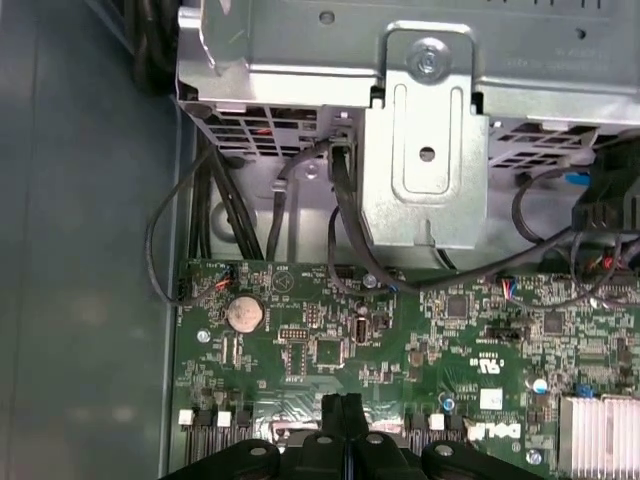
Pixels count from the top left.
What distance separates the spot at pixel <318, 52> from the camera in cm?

15.2

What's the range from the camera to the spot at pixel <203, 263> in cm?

23.1

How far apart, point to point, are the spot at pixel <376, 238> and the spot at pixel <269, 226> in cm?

11.1

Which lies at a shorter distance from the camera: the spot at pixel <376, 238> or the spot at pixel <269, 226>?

spot at pixel <376, 238>

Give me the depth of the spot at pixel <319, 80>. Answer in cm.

15.3

